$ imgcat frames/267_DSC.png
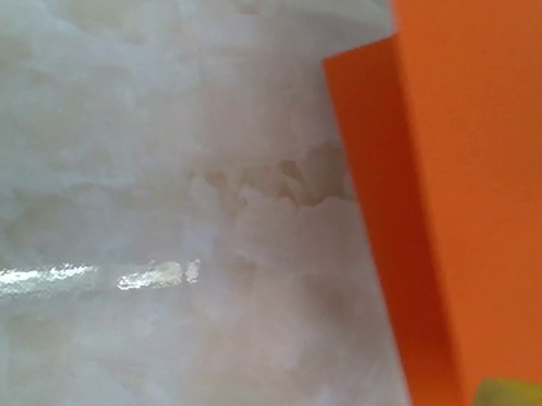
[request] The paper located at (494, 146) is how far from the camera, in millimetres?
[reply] 145 millimeters.
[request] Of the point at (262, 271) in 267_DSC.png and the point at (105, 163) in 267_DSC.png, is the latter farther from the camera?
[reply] No.
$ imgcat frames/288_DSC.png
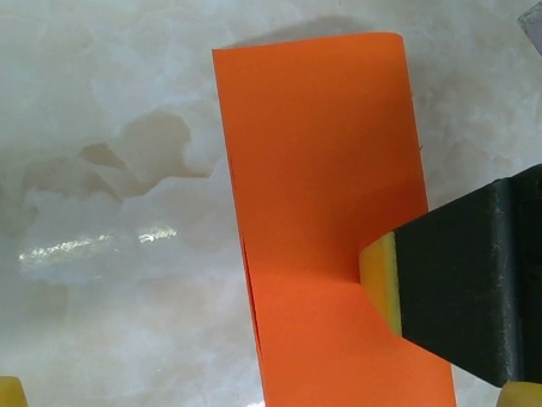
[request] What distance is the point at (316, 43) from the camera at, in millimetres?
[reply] 206 millimeters.
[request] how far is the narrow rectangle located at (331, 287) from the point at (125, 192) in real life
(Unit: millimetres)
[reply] 92 millimeters.
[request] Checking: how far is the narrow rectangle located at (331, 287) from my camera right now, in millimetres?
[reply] 197 millimeters.
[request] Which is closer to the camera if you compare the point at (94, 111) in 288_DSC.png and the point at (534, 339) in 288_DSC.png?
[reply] The point at (534, 339) in 288_DSC.png.
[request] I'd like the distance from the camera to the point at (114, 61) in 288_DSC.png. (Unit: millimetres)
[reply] 161 millimeters.
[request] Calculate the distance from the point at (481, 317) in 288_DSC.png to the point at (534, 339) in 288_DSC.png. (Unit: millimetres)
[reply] 14 millimeters.
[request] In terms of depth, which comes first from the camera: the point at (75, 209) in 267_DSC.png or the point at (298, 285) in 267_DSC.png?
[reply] The point at (75, 209) in 267_DSC.png.
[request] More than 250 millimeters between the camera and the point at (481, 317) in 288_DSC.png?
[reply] No.
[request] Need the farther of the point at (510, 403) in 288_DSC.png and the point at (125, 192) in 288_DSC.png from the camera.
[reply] The point at (125, 192) in 288_DSC.png.
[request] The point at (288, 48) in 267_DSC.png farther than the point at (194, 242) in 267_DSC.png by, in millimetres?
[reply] 38 millimeters.
